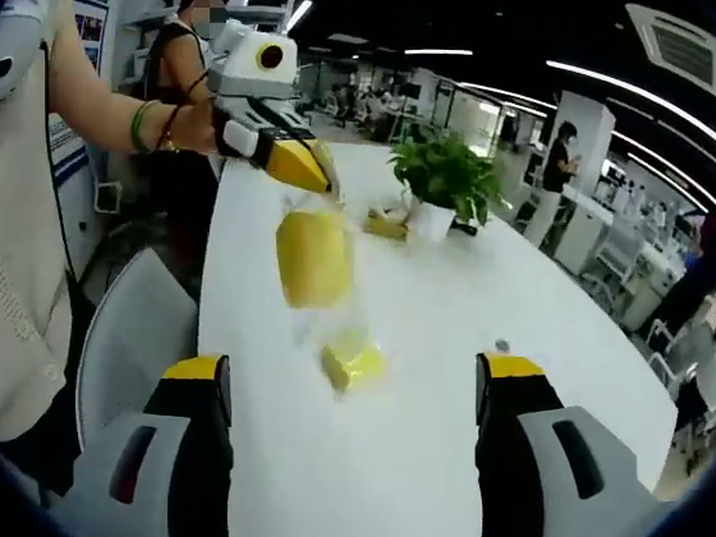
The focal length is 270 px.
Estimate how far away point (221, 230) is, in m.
0.70
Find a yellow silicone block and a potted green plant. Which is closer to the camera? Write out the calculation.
Yellow silicone block: pixel (313, 241), depth ≈ 18.3 cm
Potted green plant: pixel (451, 180), depth ≈ 70.6 cm
Comparison: 18.3 < 70.6
Closer to the camera: yellow silicone block
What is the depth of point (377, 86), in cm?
525.4
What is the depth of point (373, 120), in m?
5.27
